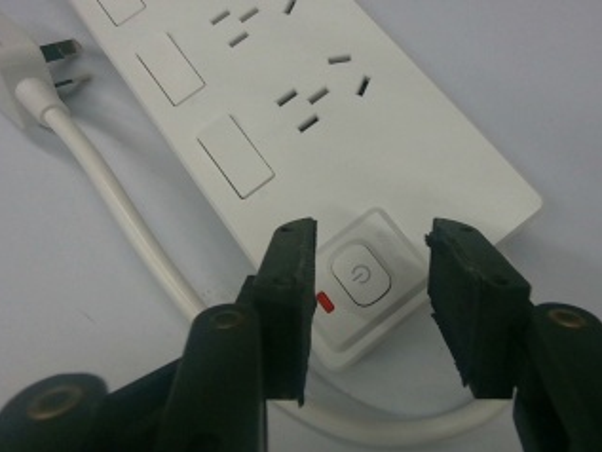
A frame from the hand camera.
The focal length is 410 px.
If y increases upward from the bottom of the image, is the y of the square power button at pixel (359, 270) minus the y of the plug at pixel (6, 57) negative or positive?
negative
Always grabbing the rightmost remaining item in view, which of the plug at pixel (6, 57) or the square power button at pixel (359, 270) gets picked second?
the plug
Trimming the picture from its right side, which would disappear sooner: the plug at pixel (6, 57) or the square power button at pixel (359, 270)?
the square power button
